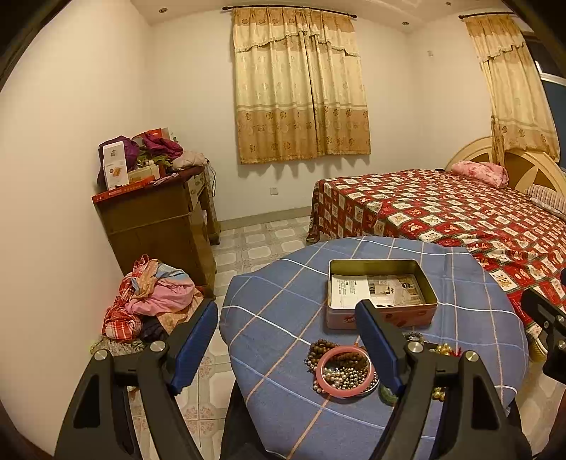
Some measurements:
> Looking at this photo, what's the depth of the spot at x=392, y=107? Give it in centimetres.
Looks like 213 centimetres.
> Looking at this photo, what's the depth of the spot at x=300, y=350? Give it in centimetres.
Looks like 31 centimetres.
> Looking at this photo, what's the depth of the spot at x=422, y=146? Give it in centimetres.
Looks like 239 centimetres.
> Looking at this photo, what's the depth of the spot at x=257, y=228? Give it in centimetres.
Looks like 236 centimetres.
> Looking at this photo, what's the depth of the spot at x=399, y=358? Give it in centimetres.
Looks like 6 centimetres.
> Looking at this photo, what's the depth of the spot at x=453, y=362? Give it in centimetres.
Looks like 6 centimetres.
